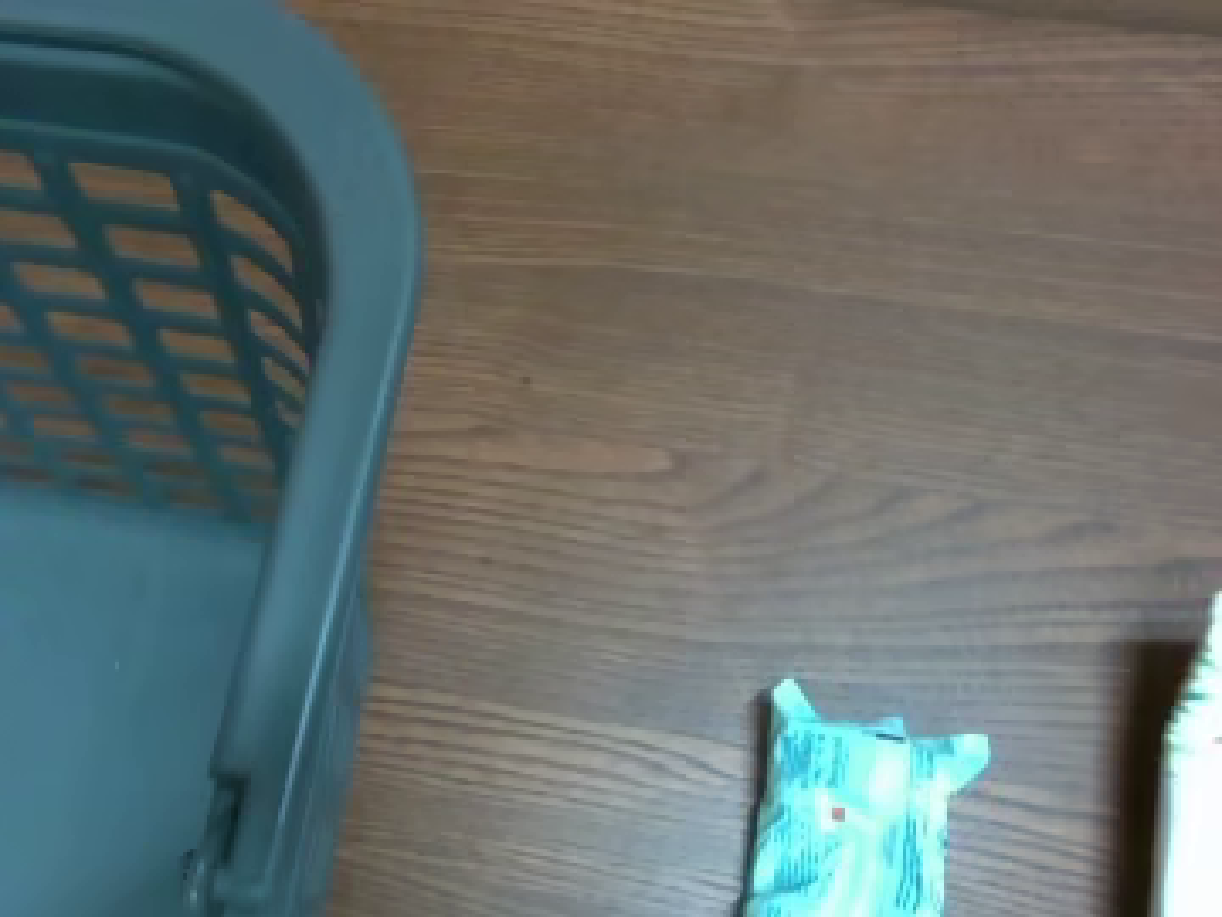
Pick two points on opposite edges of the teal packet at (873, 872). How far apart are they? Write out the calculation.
Real size ≈ 6.7 cm
Edge pixels: (754, 848), (941, 886)
Size in pixels = √((941 − 754)² + (886 − 848)²) = 191 px
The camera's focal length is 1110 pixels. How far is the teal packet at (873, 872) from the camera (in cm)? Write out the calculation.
Distance from the camera = focal length × real size ÷ size in pixels = 1110 × 6.7 ÷ 191 = 38.9 cm
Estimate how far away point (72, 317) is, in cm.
32.7
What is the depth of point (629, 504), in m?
0.477
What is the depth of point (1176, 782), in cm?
40.7
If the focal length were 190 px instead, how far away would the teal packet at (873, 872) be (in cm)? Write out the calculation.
Distance from the camera = focal length × real size ÷ size in pixels = 190 × 6.7 ÷ 191 = 6.7 cm
